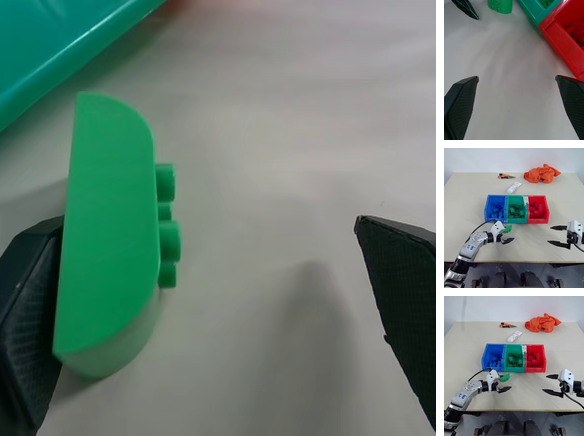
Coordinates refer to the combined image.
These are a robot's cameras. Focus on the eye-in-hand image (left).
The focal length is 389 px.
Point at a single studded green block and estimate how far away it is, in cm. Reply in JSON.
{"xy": [108, 239], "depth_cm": 7.4}
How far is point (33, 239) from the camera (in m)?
0.071
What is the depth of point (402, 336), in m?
0.077
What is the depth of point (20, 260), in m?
0.066
